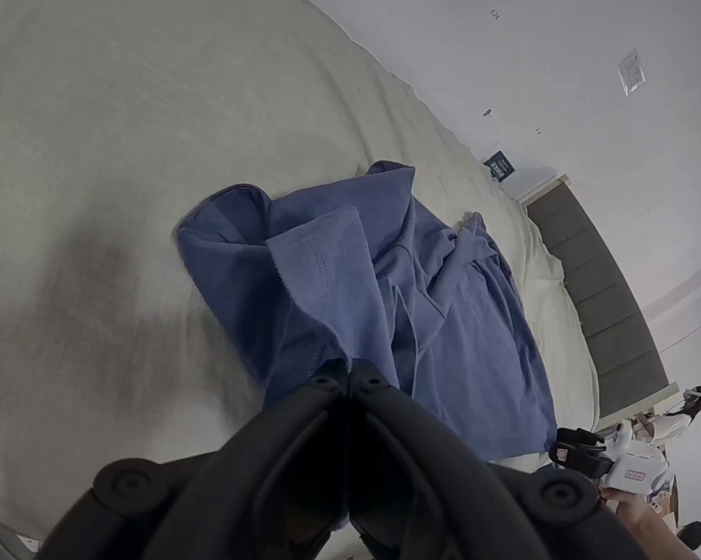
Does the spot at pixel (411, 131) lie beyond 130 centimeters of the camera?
No.
